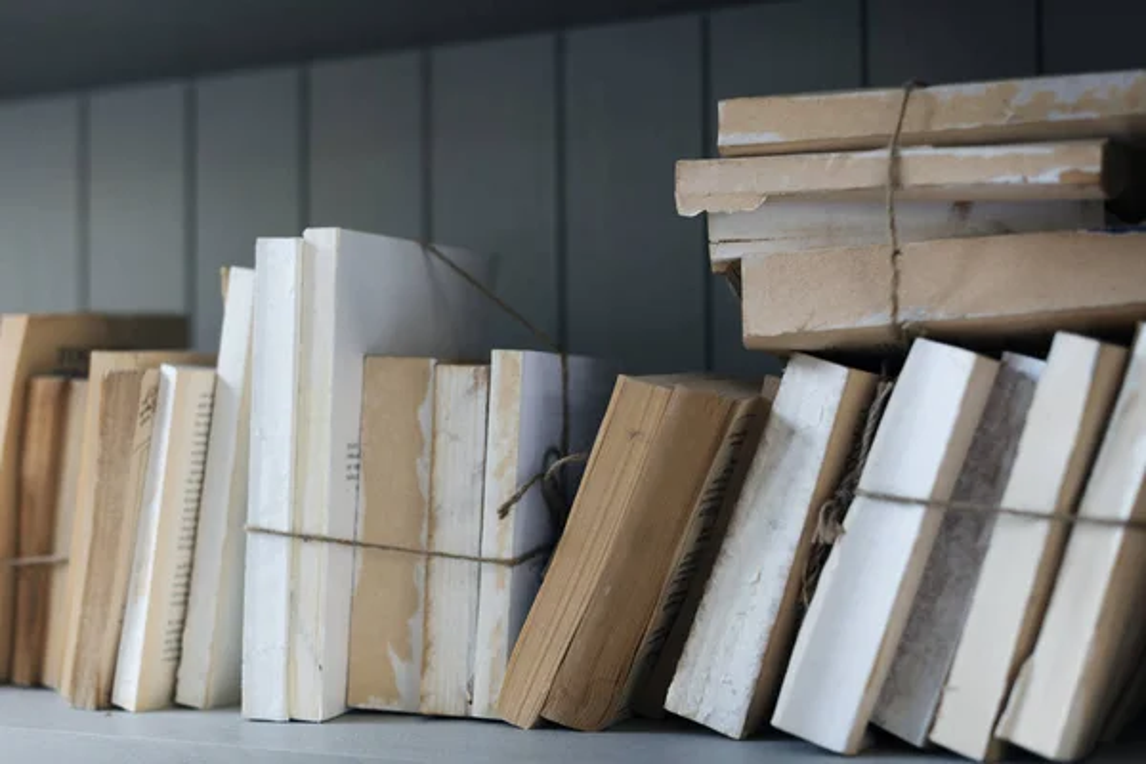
Input: how long is the thing, the beige book at <913, 176>
Round it.
Output: approximately 7 inches
Input: What length does the white book at <331, 417> have? Round it.
Output: approximately 8 inches
Input: If you measured the cream colored book at <222, 520> with a tape, what would you get along its longest side? Round it.
Output: approximately 8 inches
